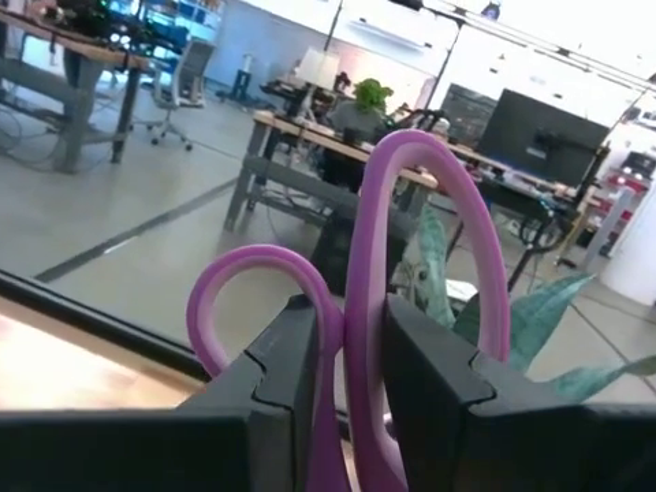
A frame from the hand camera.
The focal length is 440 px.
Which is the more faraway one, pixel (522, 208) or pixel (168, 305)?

Pixel (522, 208).

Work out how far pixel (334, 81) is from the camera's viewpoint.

2.77 meters.

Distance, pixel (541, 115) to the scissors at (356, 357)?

3.24 meters.

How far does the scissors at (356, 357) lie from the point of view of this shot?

0.10 meters.

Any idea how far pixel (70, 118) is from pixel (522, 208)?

3.16 meters.

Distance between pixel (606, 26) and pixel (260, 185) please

3.62 meters.

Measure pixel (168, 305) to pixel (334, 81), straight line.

1.68 meters.

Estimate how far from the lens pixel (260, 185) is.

3.19 meters.

